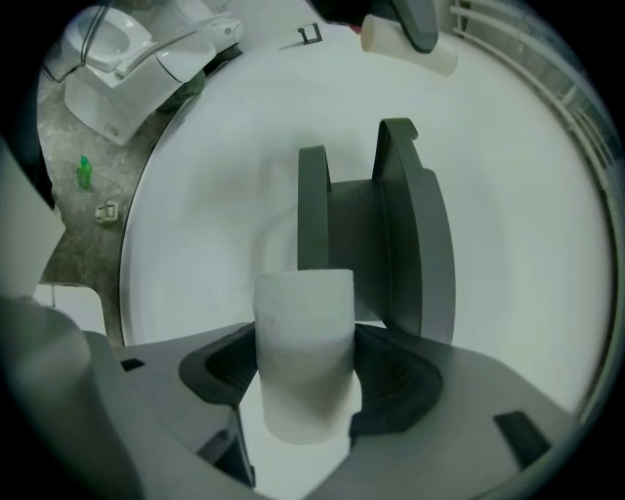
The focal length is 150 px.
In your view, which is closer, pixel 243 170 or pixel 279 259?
pixel 279 259

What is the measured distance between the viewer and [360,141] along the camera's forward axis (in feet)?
0.642

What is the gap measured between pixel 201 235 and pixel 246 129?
250 mm

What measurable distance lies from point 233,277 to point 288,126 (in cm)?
29.3

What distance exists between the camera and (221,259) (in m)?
0.225

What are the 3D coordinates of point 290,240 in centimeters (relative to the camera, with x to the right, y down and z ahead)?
(-3.1, -1.4, 20.0)

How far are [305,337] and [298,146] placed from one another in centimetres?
27.0

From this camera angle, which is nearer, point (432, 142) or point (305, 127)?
point (432, 142)

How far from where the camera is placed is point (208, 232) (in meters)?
0.241

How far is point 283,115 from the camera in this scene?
0.241m

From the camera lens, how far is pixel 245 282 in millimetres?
207

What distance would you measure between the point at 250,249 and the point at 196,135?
17.54 inches

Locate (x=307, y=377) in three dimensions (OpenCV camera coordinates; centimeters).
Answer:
(-0.3, 7.1, 6.8)

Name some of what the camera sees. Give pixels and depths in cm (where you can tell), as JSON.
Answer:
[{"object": "fuller new roll", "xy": [304, 322], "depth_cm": 6.9}, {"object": "white toilet", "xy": [127, 69]}, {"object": "dark holder", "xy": [391, 235]}]

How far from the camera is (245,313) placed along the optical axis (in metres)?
0.201

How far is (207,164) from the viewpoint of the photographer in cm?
27.0

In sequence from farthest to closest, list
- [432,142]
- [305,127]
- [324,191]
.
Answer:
[305,127] > [432,142] > [324,191]

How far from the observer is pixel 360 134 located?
0.649ft
